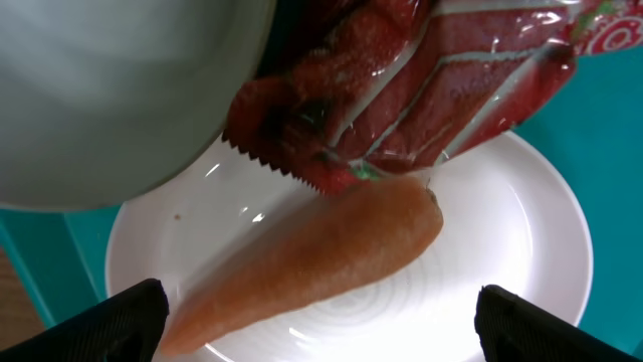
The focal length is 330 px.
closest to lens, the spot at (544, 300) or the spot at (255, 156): spot at (255, 156)
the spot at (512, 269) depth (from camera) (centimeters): 14
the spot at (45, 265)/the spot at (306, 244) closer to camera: spot at (306, 244)
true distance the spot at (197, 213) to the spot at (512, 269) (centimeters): 13
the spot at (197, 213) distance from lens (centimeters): 13
